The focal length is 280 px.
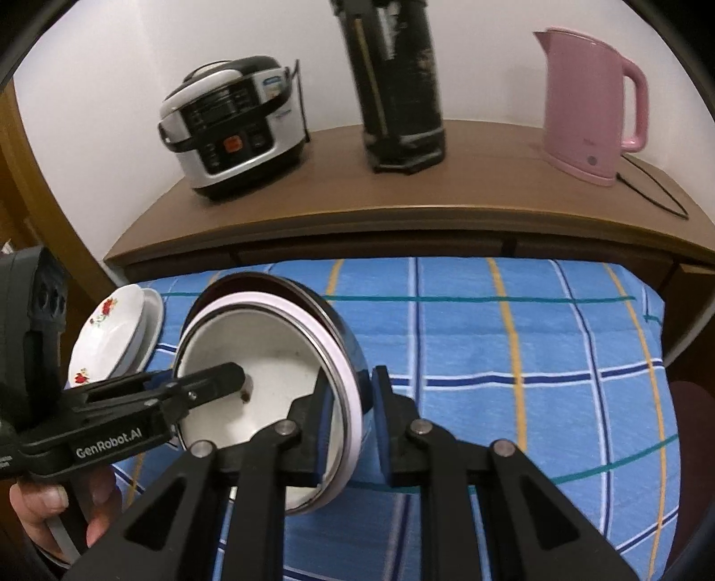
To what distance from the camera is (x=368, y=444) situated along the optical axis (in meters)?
0.17

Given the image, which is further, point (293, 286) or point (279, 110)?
point (279, 110)

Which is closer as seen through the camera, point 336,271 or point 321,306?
point 321,306

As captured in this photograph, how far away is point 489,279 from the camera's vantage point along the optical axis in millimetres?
235

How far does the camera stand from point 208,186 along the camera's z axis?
1.113 feet

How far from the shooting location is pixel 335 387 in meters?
0.10

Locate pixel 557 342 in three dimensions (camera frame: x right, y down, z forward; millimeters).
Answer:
(174, 31, 178)

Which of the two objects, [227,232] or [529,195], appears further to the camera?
[227,232]

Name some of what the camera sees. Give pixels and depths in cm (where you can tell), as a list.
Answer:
- pink kettle (590, 103)
- wooden sideboard (402, 210): 26.0 cm
- rice cooker (233, 125): 28.0 cm
- black flask (398, 85): 22.5 cm

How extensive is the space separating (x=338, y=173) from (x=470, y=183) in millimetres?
176

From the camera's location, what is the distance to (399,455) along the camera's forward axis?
2.77 inches

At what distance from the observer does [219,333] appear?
0.465 ft

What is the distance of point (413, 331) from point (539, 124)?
62.0 cm

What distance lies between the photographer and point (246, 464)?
0.197ft

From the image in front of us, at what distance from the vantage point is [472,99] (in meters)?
0.43

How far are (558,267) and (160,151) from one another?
2.822 feet

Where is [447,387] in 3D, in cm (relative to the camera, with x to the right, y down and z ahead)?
(7.1, 5.9, 18.2)

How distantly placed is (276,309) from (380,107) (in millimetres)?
261
